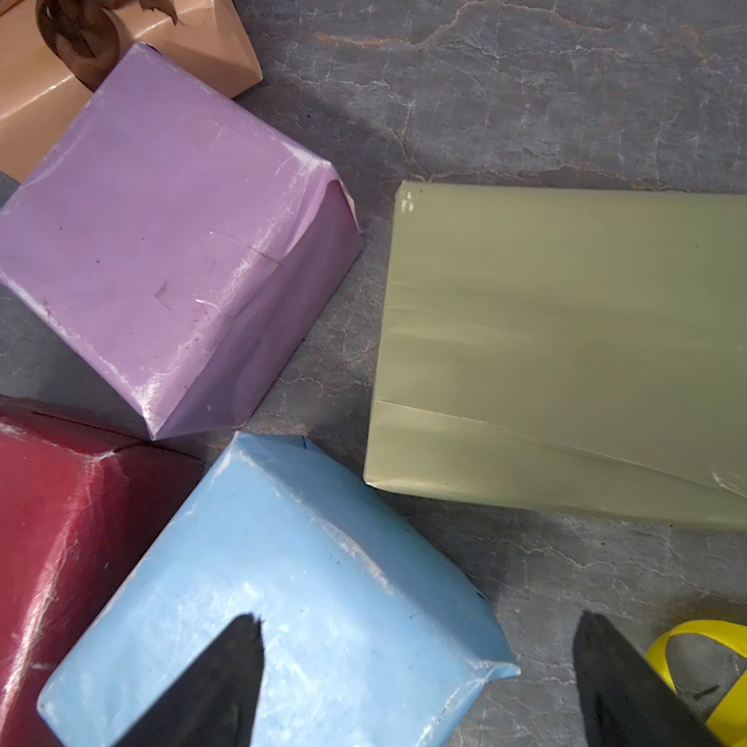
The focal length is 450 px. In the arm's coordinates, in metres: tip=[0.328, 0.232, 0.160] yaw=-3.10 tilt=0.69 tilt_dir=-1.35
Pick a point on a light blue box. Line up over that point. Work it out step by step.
Light blue box: at (284, 543)
Where the gripper would land: (450, 566)
Gap right in the picture ≈ -0.062 m
Gap up in the picture ≈ 0.011 m
Picture right, in the arm's axes = (cos(yaw), sin(yaw)) = (cos(-3.10), sin(-3.10)) = (-0.999, -0.042)
Picture up, in the arm's axes = (-sin(yaw), cos(yaw)) = (0.042, -0.999)
Move = gap right · picture right + gap up · picture up = -0.062 · (-0.999, -0.042) + 0.011 · (0.042, -0.999) = (0.062, -0.008) m
New position = tip + move = (0.328, 0.232) + (0.062, -0.008) = (0.390, 0.224) m
Distance to move = √(0.062² + (-0.008)²) = 0.063 m
Lined up to begin with (within 0.02 m)? 0.063 ≥ 0.02, so no
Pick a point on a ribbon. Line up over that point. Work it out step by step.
Ribbon: at (84, 29)
Where the gripper would land: (450, 566)
Gap right in the picture ≈ -0.199 m
Gap up in the picture ≈ 0.260 m
Picture right, in the arm's axes = (cos(yaw), sin(yaw)) = (cos(-3.10), sin(-3.10)) = (-0.999, -0.042)
Picture up, in the arm's axes = (-sin(yaw), cos(yaw)) = (0.042, -0.999)
Move = gap right · picture right + gap up · picture up = -0.199 · (-0.999, -0.042) + 0.260 · (0.042, -0.999) = (0.210, -0.251) m
New position = tip + move = (0.328, 0.232) + (0.210, -0.251) = (0.538, -0.019) m
Distance to move = √(0.210² + (-0.251)²) = 0.327 m
Lined up to begin with (within 0.02 m)? 0.327 ≥ 0.02, so no
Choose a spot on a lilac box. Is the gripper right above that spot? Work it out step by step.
Lilac box: at (177, 243)
Where the gripper would land: (450, 566)
Gap right in the picture ≈ -0.120 m
Gap up in the picture ≈ 0.130 m
Picture right, in the arm's axes = (cos(yaw), sin(yaw)) = (cos(-3.10), sin(-3.10)) = (-0.999, -0.042)
Picture up, in the arm's axes = (-sin(yaw), cos(yaw)) = (0.042, -0.999)
Move = gap right · picture right + gap up · picture up = -0.120 · (-0.999, -0.042) + 0.130 · (0.042, -0.999) = (0.125, -0.125) m
New position = tip + move = (0.328, 0.232) + (0.125, -0.125) = (0.453, 0.107) m
Distance to move = √(0.125² + (-0.125)²) = 0.177 m
Lined up (within 0.02 m)? 0.177 ≥ 0.02, so no
